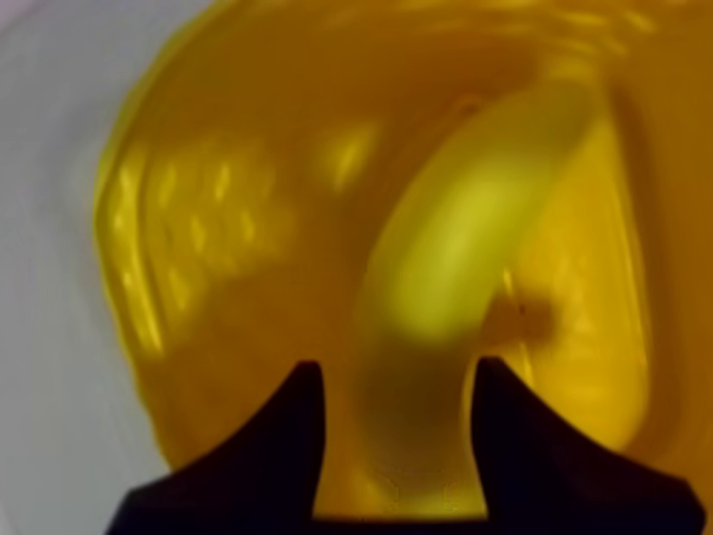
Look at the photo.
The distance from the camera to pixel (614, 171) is 192 millimetres.
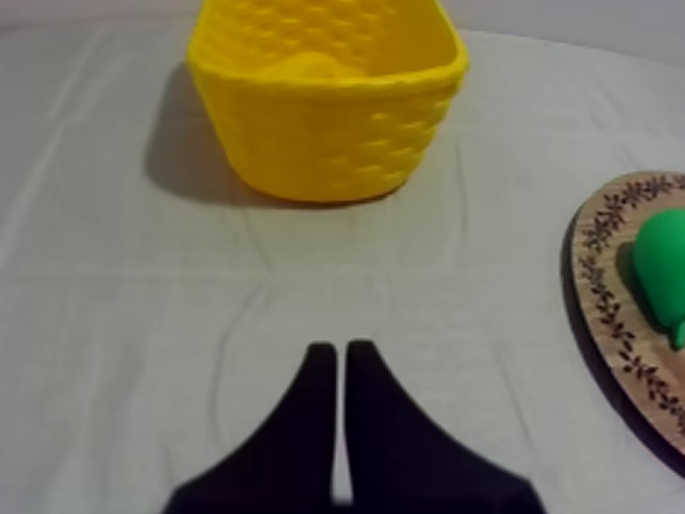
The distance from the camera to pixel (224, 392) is 308 millimetres.
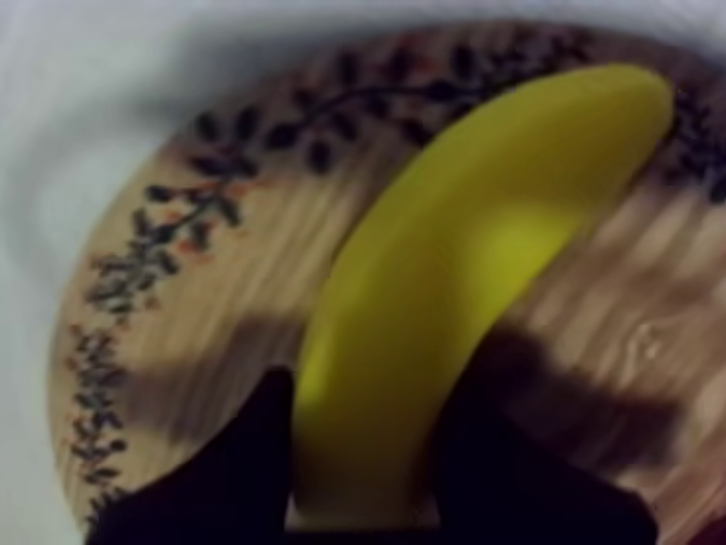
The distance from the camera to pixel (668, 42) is 119 millimetres.
